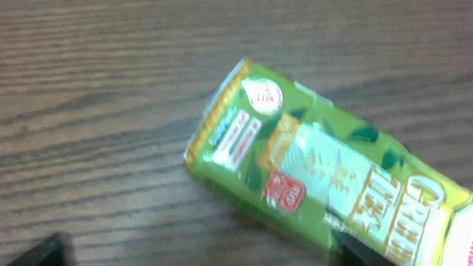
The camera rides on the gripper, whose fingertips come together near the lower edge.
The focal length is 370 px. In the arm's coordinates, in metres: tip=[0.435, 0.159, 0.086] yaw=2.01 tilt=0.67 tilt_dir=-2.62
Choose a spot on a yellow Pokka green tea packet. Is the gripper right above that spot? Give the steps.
Yellow Pokka green tea packet: pixel (321, 173)
Spot straight below the gripper: (212, 232)
Gap right in the image ≈ 0.045 m
Gap up in the image ≈ 0.025 m
Image right, in the arm's axes = (cos(yaw), sin(yaw)) = (cos(2.01), sin(2.01)) = (-0.425, 0.905)
Image up, in the arm's axes = (-sin(yaw), cos(yaw)) = (-0.905, -0.425)
Move = gap right × image right + gap up × image up = 0.045 × (-0.425, 0.905) + 0.025 × (-0.905, -0.425) = (-0.042, 0.030) m
Goal = tip + move = (0.435, 0.159) + (-0.042, 0.030) = (0.393, 0.189) m
Distance to move = √((-0.042)² + 0.030²) = 0.052 m
Lined up (within 0.02 m)? 0.052 ≥ 0.02, so no
